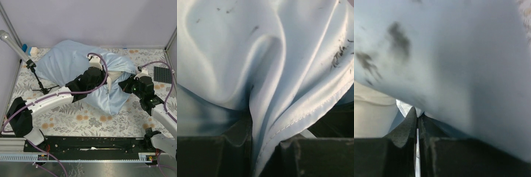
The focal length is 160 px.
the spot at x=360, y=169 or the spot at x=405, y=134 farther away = The spot at x=405, y=134
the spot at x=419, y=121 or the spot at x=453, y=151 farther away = The spot at x=419, y=121
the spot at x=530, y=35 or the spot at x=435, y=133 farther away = The spot at x=530, y=35
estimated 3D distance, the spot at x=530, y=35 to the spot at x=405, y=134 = 27.1 cm
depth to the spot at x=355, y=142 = 3.2 cm
